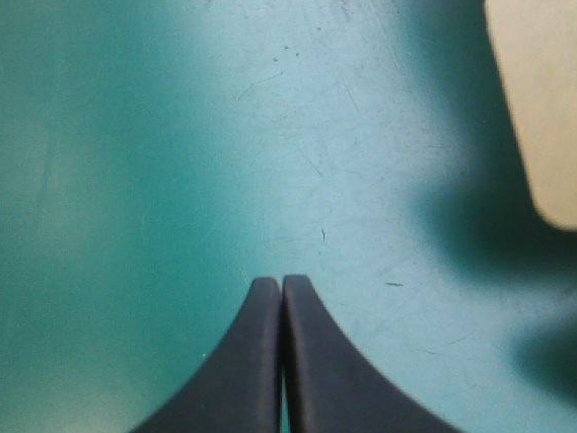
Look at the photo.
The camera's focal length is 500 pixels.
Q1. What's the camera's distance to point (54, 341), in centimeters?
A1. Approximately 29.7 cm

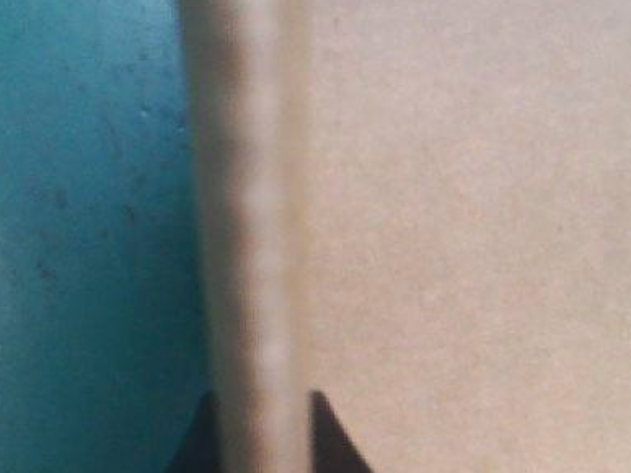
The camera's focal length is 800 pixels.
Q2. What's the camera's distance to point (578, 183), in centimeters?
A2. Approximately 20.7 cm

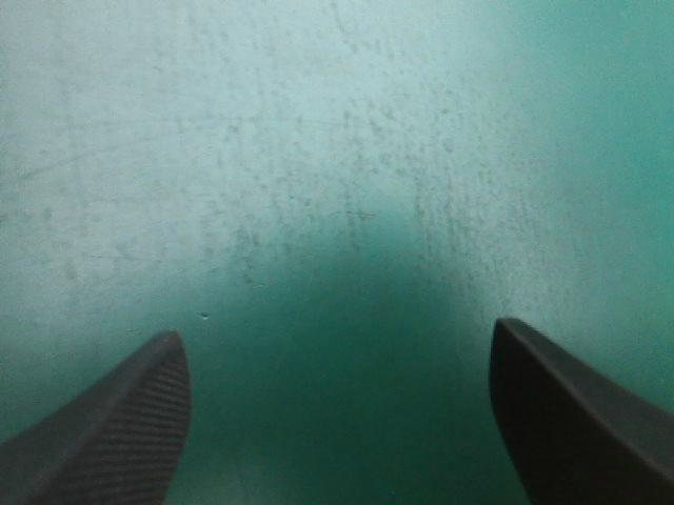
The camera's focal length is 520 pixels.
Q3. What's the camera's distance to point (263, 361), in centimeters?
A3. Approximately 25.3 cm

